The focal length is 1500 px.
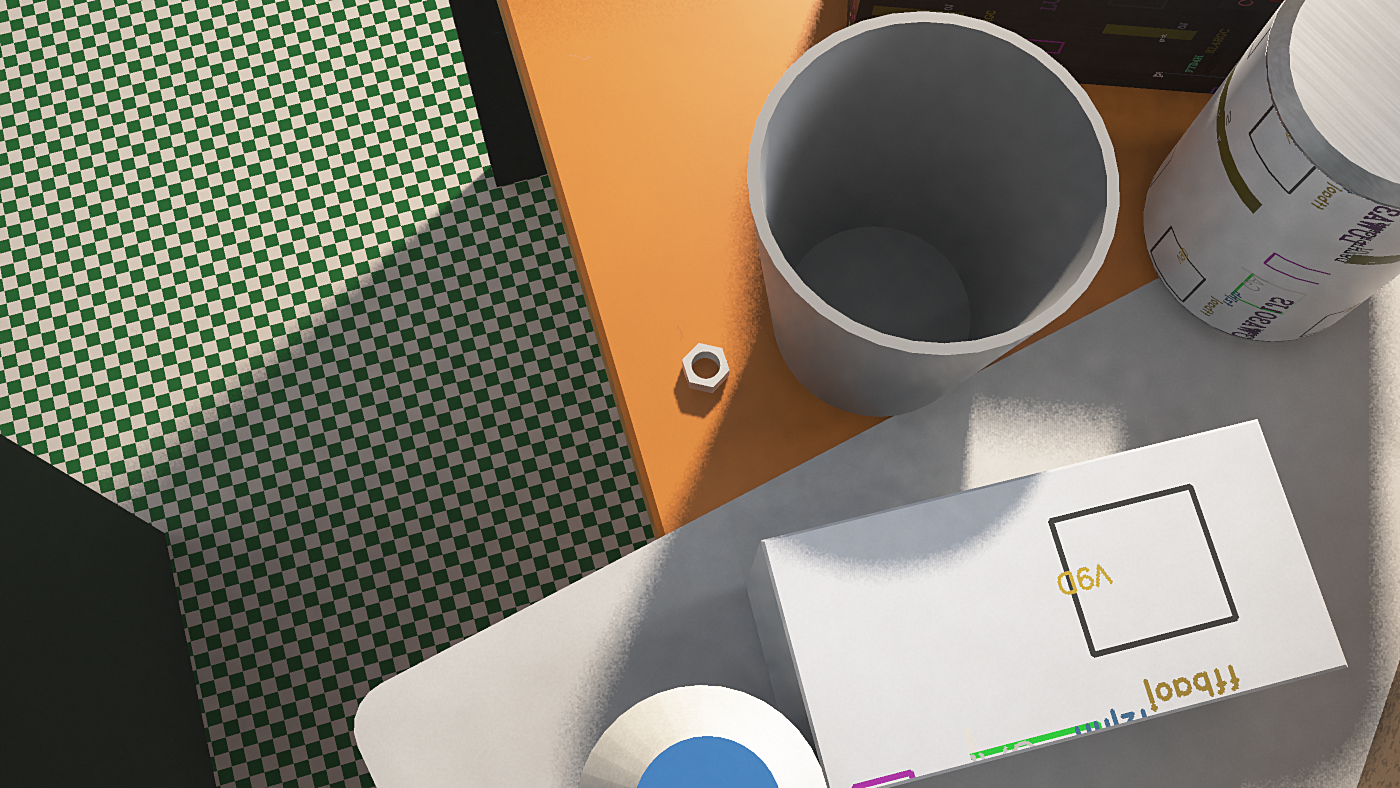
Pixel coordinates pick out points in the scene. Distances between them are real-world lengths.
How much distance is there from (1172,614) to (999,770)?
85mm

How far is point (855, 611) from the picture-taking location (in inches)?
14.62

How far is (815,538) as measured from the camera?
376mm

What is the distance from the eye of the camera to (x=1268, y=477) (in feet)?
1.259

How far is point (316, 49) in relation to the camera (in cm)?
128.8

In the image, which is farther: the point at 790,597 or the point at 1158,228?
the point at 1158,228

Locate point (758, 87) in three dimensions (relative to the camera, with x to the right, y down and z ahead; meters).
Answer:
(0.019, -0.100, 0.491)

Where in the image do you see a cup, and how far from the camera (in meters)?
[924,205], 0.457 meters

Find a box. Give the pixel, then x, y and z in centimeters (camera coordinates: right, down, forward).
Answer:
(1040, 609), at (8.5, 5.4, 37.3)

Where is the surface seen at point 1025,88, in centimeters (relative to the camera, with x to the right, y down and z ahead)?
(8.5, -7.9, 38.9)

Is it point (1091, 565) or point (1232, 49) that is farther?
point (1232, 49)

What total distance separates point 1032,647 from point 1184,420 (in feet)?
0.415

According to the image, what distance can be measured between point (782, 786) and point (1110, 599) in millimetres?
105

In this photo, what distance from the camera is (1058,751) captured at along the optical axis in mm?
433

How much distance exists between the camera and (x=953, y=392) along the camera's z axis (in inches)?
18.23

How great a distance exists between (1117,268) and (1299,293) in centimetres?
6.4

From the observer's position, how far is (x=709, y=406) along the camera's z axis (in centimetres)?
46.0

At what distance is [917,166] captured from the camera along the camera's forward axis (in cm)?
44.0

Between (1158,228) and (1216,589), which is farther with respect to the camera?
(1158,228)
